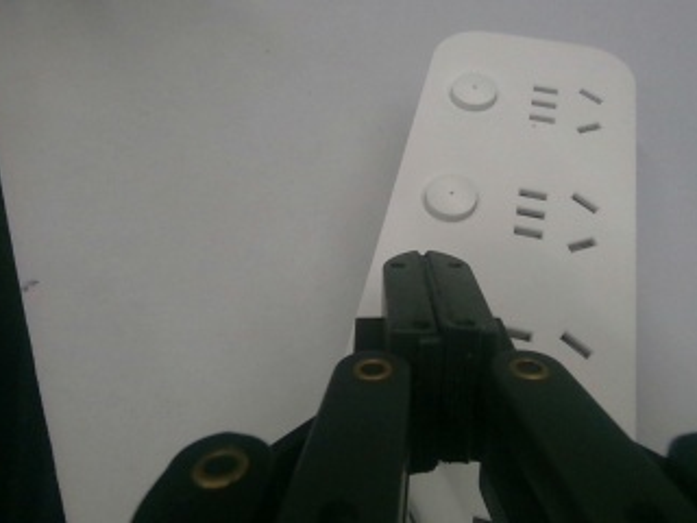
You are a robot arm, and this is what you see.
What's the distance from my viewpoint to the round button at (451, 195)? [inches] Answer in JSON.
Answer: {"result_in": 5.1}
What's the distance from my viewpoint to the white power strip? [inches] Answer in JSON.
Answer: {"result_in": 5.2}
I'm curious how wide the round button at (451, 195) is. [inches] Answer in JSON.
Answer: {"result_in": 0.6}
